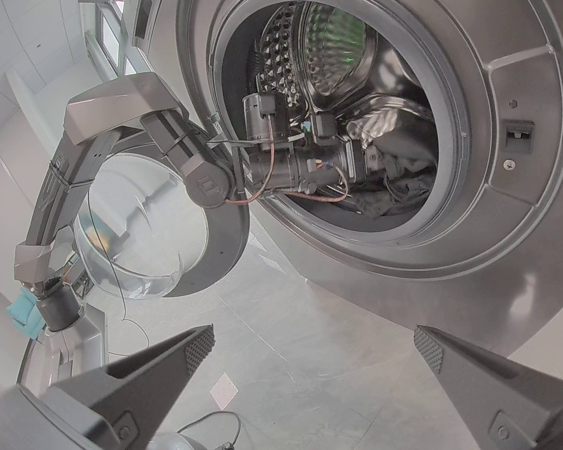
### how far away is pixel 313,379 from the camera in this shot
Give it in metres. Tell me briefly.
The distance between the lens and pixel 313,379 is 0.455 metres.

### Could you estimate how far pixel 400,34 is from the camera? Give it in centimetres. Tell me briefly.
The camera sees pixel 400,34 at a depth of 8.9 centimetres.

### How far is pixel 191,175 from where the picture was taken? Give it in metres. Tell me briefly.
Looking through the camera, pixel 191,175 is about 0.232 metres away.

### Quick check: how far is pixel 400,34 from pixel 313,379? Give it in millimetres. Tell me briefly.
distance from pixel 400,34 to pixel 313,379 is roughly 618 millimetres

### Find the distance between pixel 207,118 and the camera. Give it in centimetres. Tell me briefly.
The estimated depth of pixel 207,118 from the camera is 35.0 centimetres.

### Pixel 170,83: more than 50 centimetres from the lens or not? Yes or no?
No.

